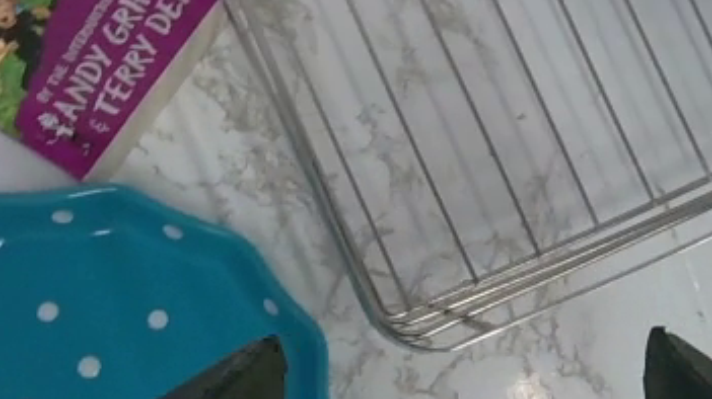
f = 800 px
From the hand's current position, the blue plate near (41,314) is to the left.
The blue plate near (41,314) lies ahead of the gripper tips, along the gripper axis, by 0.100 meters.
